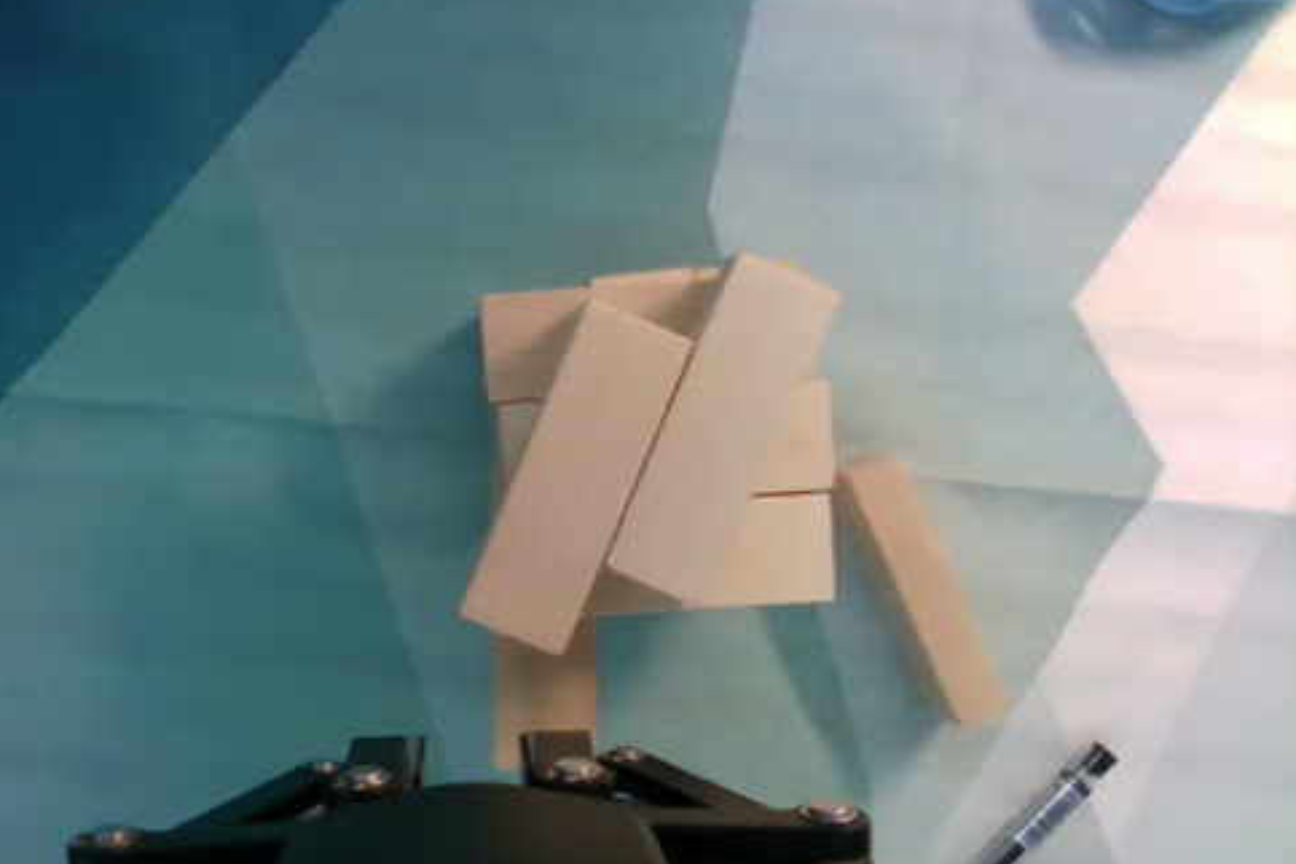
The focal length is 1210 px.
Give me the range from the camera to the block at pixel (881, 511). [millimetres] 329 mm.
Can u tell how long the block at pixel (881, 511) is
[millimetres] My estimate is 77 mm.
The block at pixel (881, 511) width in millimetres? 21 mm
